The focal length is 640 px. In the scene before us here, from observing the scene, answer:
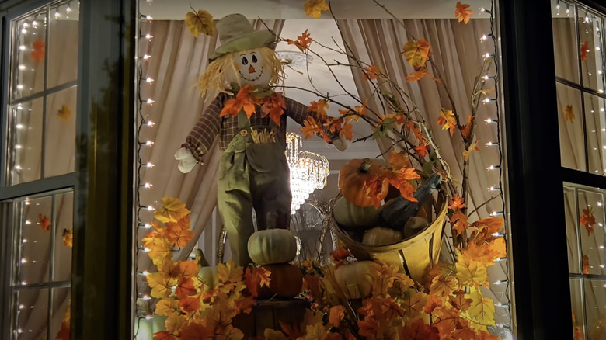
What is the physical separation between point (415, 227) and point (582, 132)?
542 mm

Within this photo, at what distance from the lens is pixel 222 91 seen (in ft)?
6.79

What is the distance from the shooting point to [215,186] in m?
2.05

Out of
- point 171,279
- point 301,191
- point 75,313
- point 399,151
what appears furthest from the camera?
point 301,191

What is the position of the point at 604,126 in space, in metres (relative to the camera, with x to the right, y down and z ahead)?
(0.87, -0.13, 1.84)

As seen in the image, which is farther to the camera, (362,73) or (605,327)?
(362,73)

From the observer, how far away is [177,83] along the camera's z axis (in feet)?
6.93

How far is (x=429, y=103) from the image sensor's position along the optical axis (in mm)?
2277

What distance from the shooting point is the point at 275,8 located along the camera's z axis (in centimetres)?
219

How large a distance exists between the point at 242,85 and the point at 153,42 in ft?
1.03

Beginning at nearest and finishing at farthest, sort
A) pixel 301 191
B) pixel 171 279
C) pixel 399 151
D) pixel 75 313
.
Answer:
pixel 75 313
pixel 171 279
pixel 399 151
pixel 301 191

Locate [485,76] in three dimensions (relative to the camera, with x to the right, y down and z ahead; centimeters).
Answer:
(56, -29, 197)

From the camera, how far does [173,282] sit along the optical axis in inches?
70.3

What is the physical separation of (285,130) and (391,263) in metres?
0.56

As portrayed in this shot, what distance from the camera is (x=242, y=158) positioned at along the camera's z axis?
6.60 feet

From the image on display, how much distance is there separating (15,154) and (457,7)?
1420 mm

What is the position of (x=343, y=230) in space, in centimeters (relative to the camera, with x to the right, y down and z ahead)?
(12, 19, 198)

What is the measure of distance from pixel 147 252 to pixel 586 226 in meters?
1.24

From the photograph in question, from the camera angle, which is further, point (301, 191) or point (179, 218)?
point (301, 191)

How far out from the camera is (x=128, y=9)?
5.36 ft

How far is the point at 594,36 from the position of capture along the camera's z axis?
1898mm

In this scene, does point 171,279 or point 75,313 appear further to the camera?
point 171,279

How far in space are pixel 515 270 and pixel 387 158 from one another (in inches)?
30.9
